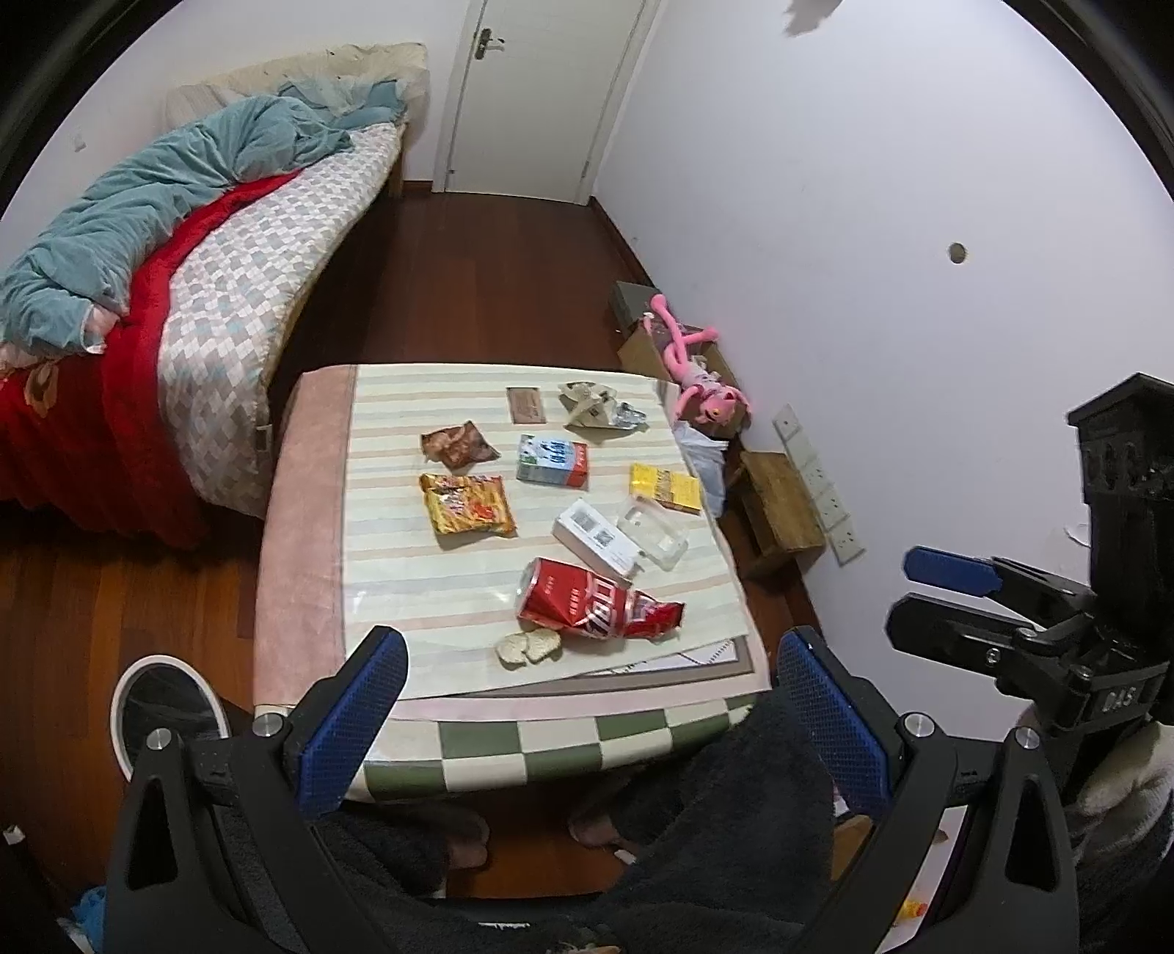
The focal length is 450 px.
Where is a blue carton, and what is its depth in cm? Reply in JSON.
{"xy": [552, 460], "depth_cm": 55.8}
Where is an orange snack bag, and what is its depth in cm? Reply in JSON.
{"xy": [466, 503], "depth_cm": 50.9}
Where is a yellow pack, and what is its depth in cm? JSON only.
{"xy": [664, 486], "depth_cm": 61.2}
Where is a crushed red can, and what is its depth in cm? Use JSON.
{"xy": [580, 605], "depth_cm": 44.6}
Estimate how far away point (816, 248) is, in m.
0.942
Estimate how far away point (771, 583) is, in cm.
113.7
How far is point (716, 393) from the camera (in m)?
1.143
